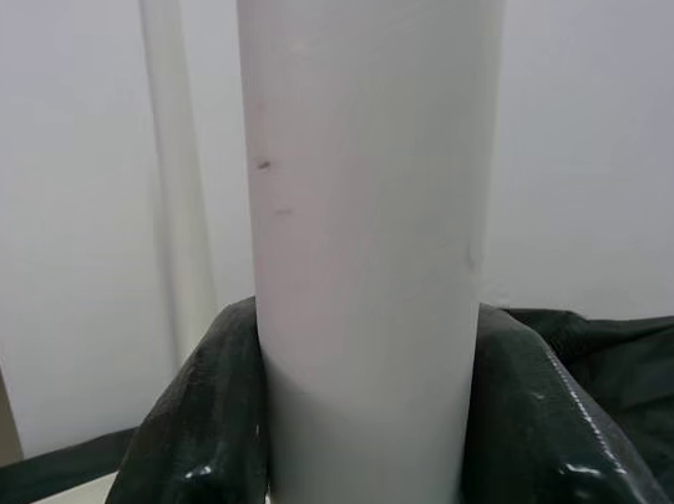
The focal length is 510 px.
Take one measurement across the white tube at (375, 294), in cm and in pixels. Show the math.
True size ≈ 3.0 cm
Edge pixels: (257, 294), (477, 294)
Apparent size = 477 - 257 = 220 px
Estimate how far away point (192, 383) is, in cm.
6.5
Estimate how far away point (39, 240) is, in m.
0.449
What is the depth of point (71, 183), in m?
0.447
